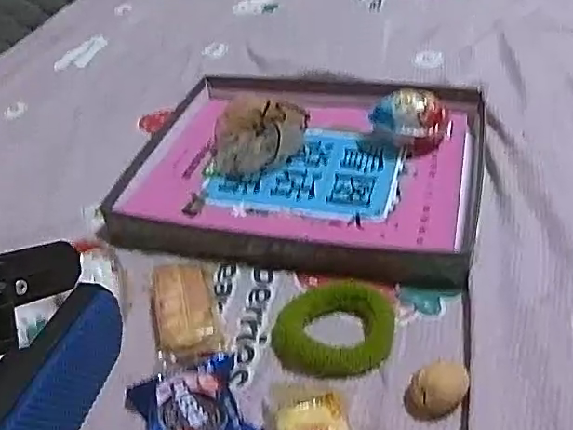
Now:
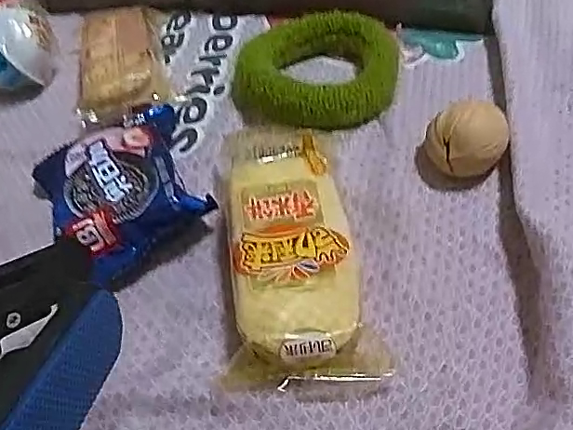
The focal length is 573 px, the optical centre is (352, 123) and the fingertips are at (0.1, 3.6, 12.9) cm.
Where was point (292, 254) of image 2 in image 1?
out of view
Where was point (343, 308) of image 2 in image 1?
out of view
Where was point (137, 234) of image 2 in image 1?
out of view
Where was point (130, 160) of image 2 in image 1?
[205, 398]
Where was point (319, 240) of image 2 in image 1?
out of view
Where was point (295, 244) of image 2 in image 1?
out of view
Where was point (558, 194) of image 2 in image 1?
[502, 423]
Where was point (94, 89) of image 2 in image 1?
[171, 337]
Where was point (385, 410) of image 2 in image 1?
out of view
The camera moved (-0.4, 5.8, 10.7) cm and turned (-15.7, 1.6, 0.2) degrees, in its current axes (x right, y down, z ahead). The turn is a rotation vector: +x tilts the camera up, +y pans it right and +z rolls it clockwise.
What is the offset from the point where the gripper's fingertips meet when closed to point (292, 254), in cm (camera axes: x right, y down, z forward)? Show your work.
In image 1: out of view, so can't triangulate
Depth by eye: about 17.8 cm
Right of the camera = (x - centre x) * depth / focal length = (292 - 352) * 17.8 / 573 = -1.9 cm
Down from the camera = (y - centre y) * depth / focal length = (254 - 123) * 17.8 / 573 = 4.1 cm
From the fingertips = (right, down, depth) - fingertips = (-1.9, 4.1, 17.8) - (0.1, 3.6, 12.9) = (-2.0, 0.5, 4.9) cm
Between the fingers? no
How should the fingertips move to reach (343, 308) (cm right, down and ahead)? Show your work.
In image 1: out of view, so can't triangulate
Depth by eye: about 16.6 cm
Right of the camera: about -0.3 cm
Down from the camera: about 5.6 cm
From the fingertips = (right, down, depth) - fingertips = (-0.3, 5.6, 16.6) - (0.1, 3.6, 12.9) = (-0.4, 2.0, 3.7) cm
Between the fingers? no
